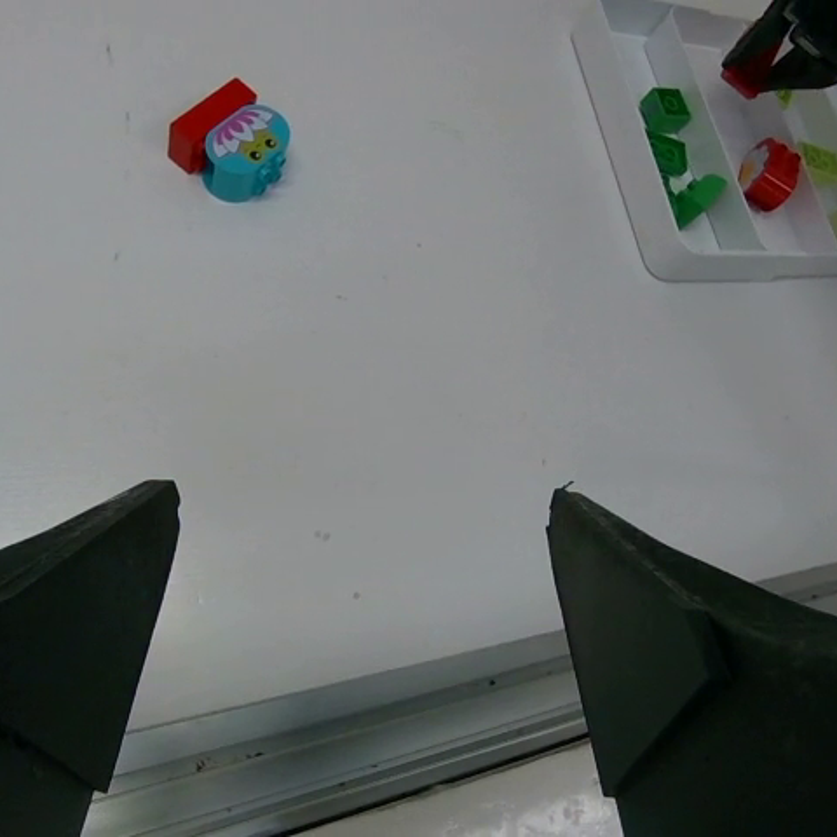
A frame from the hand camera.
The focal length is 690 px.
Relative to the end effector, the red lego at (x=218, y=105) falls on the left.
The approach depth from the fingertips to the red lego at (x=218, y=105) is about 35.6 centimetres.
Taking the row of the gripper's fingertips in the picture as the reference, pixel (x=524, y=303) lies above it.
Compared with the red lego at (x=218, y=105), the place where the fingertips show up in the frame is lower.
